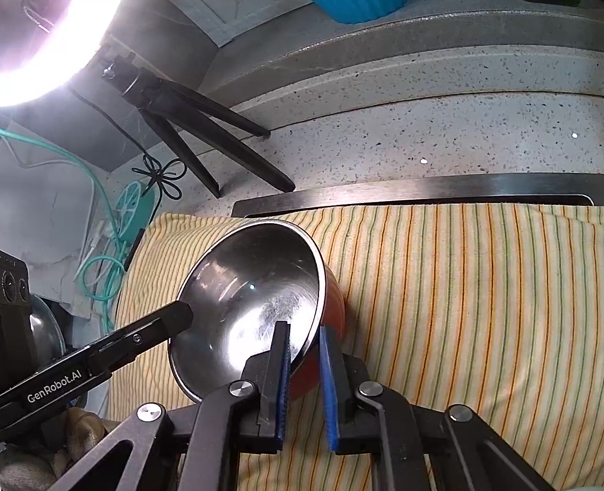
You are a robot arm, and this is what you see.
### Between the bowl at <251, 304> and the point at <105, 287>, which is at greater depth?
the point at <105, 287>

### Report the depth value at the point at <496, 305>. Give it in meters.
roughly 0.140 meters

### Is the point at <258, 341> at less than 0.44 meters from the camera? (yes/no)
yes

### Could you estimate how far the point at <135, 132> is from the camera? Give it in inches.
roughly 15.3 inches

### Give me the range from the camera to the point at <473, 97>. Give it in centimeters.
roughly 21.9 centimeters

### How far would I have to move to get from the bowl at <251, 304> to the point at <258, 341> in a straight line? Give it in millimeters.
roughly 25 millimeters

